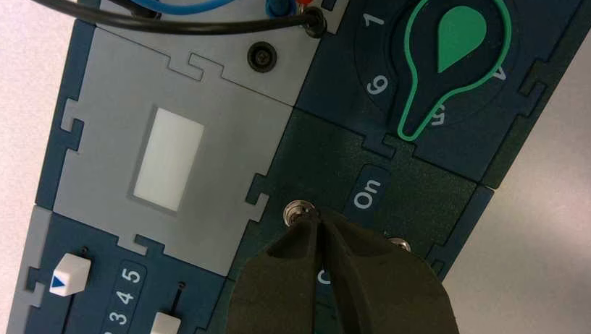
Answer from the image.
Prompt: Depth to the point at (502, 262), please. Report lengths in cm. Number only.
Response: 16.9

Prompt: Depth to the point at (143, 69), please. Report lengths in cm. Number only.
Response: 14.9

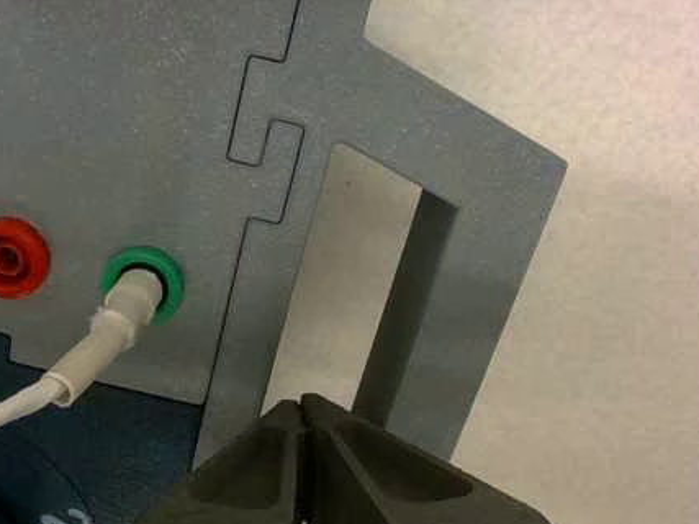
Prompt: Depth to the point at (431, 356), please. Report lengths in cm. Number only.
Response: 12.5

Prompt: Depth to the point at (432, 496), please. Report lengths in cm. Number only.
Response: 9.1

